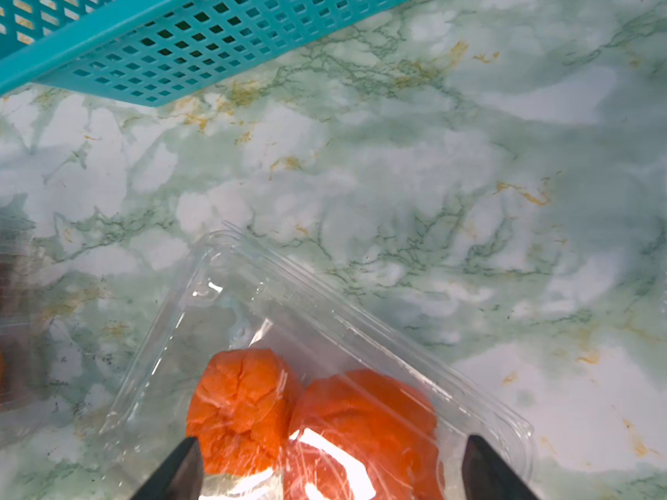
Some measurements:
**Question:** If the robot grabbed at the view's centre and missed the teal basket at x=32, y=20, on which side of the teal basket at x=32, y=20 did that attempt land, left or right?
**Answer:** right

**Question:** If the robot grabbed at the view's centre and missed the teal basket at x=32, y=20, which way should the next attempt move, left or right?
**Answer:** left

